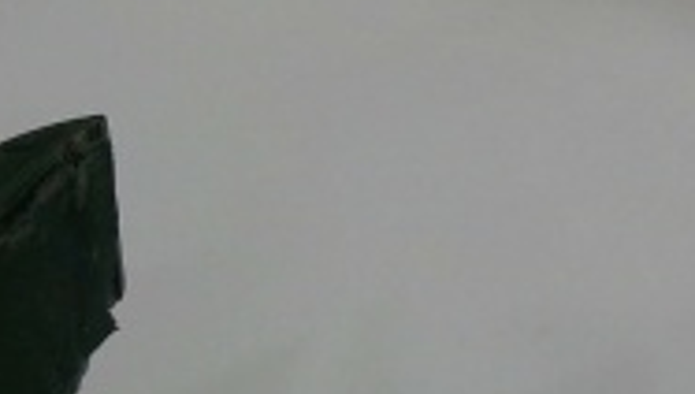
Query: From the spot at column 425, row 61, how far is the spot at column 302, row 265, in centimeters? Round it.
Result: 12 cm.
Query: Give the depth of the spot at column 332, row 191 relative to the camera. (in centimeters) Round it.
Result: 27 cm.
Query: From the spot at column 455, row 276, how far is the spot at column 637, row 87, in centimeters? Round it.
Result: 12 cm.
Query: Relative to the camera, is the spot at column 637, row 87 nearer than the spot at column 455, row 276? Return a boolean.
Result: False
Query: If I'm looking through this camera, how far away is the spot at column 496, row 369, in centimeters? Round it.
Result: 22 cm.
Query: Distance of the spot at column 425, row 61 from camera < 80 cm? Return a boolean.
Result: True
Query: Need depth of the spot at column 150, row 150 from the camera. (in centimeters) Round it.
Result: 29 cm.
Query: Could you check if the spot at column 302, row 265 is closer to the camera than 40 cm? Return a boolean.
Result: True
